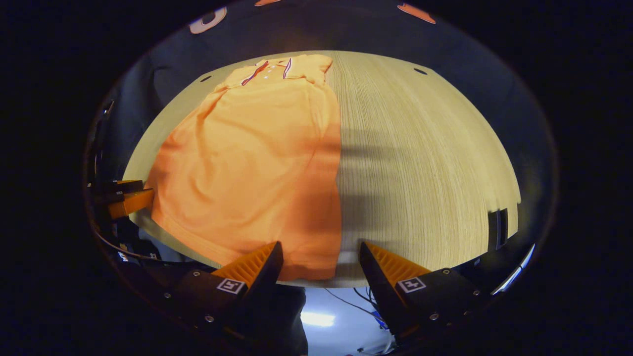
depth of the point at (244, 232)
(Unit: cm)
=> 13.2 cm.
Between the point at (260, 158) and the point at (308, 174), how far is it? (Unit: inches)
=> 2.3 in.
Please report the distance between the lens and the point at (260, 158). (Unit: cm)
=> 16.7 cm.
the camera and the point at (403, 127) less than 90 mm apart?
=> No.
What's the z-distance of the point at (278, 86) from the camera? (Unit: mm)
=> 242 mm.
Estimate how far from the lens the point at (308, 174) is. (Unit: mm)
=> 158 mm.
